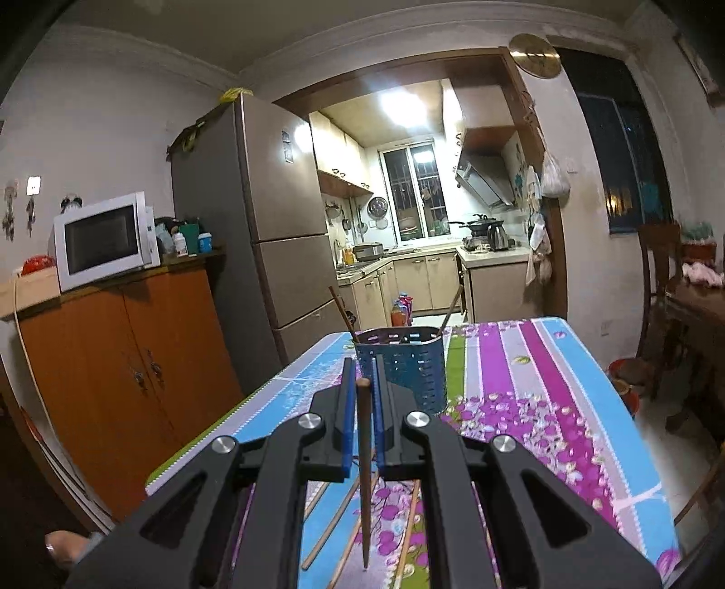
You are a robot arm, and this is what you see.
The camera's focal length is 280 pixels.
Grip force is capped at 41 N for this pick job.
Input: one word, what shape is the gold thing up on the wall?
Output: Round
Input: At what distance from the camera does the counter at (495, 258) appear? Give it in meters. Digits only.
Output: 1.64
Input: Tell me if point (205, 395) is beyond 2 meters from the camera. Yes or no?
Output: no
Input: Is the holder at (400, 369) less than 0.3 meters away from where the picture was taken? Yes or no?
Output: no
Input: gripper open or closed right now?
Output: Closed on a stick
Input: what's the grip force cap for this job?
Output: The grip force cap is 41 N.
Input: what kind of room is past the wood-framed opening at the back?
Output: It's a kitchen with cabinets and a window.
